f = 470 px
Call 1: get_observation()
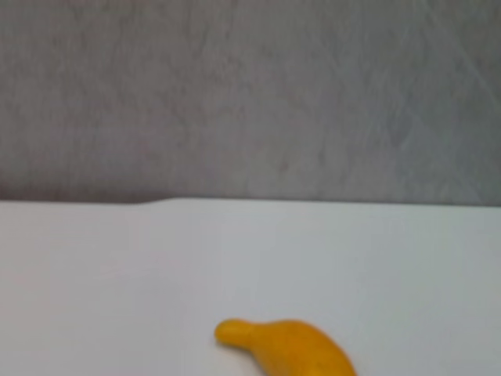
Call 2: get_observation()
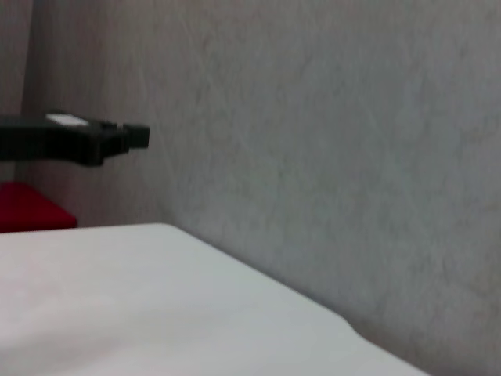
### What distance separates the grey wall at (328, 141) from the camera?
26.1 inches

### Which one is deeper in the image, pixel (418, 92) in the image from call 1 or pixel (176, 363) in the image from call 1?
pixel (418, 92) in the image from call 1

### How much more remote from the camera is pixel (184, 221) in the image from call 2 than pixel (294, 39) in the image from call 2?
8.0 inches

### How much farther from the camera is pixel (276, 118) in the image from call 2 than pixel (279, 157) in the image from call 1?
8.6 inches

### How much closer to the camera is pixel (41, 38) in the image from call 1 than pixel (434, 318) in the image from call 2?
3.0 inches

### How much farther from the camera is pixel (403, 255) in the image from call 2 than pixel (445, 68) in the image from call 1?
4.4 inches

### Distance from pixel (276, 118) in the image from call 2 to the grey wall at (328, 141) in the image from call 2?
4.3 inches

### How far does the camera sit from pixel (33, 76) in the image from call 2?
56.1 inches

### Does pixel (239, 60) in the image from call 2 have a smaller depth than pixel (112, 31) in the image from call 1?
no

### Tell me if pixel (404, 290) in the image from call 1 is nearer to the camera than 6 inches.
no

